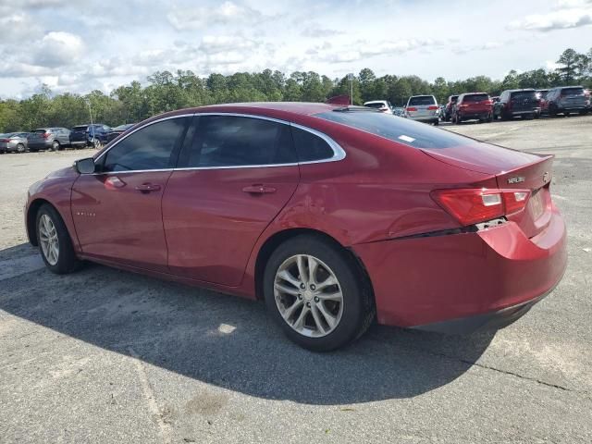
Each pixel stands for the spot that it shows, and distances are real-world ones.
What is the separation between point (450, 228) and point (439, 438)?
1056 millimetres

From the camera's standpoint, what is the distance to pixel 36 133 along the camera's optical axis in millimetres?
34562

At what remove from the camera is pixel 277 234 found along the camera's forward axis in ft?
11.1

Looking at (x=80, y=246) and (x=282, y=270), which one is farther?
(x=80, y=246)

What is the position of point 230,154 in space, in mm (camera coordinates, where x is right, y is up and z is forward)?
(-475, 495, 3713)

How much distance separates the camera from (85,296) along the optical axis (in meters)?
4.59

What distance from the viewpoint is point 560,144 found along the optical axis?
14.9 m

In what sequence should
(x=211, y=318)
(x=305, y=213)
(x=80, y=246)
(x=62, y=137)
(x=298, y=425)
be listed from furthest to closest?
(x=62, y=137) > (x=80, y=246) > (x=211, y=318) > (x=305, y=213) > (x=298, y=425)

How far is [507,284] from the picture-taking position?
2.76 m

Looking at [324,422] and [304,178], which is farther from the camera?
[304,178]

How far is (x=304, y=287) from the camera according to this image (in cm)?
331

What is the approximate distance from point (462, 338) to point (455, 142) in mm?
1342

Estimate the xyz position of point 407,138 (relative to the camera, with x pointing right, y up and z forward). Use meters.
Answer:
(0.73, 0.55, 3.34)

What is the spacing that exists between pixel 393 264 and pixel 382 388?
71 centimetres

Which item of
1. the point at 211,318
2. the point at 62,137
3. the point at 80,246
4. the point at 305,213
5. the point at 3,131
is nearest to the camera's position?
the point at 305,213

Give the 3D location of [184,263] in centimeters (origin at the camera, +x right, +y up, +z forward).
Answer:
(-87, -32, 396)

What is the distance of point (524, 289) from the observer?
9.29 ft

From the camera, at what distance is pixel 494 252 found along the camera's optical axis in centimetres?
272

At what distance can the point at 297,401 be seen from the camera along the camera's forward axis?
2824 mm

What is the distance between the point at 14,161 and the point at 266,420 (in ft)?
88.2

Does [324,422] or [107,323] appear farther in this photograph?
[107,323]

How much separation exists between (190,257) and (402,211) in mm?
1784

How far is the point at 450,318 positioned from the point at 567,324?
4.22 ft
